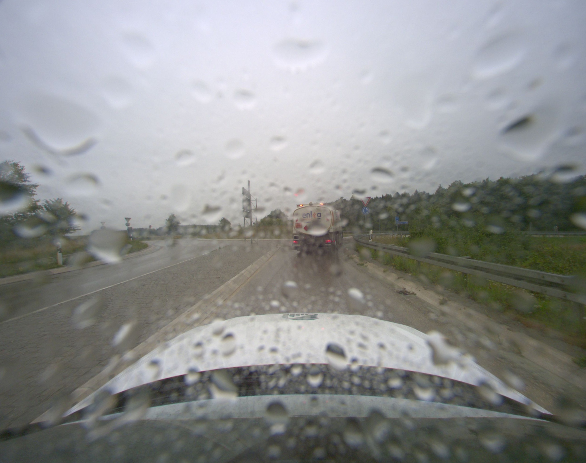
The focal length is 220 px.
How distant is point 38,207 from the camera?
15509 mm

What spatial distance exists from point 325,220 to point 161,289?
30.5ft

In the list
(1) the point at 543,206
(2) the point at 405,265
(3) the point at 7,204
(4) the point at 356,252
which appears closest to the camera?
(2) the point at 405,265

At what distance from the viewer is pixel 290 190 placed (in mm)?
12945

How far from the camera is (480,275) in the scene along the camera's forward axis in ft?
13.2

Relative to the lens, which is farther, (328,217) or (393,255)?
(328,217)

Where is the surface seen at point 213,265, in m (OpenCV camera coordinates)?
(-3.15, 1.33, 8.31)

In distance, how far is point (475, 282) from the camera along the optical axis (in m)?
4.80

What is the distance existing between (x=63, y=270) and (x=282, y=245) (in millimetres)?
9923

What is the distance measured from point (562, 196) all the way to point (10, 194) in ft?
251

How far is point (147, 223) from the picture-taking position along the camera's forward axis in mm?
46898

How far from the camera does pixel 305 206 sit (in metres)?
12.9

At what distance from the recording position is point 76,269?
9964mm

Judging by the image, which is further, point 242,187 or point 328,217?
point 242,187

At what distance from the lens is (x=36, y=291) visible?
9.43 m

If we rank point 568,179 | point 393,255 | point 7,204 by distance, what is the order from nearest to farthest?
point 393,255 → point 7,204 → point 568,179

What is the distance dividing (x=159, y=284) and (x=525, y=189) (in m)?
64.6

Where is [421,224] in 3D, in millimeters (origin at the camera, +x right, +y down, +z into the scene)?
(8759, -387, 15387)

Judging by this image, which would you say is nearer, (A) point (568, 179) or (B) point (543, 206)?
(A) point (568, 179)

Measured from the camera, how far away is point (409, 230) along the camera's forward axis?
14981 mm

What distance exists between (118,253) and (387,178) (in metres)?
19.1

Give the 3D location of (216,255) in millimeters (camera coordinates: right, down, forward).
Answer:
(-4258, 1331, 11588)

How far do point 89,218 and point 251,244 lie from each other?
3414 centimetres
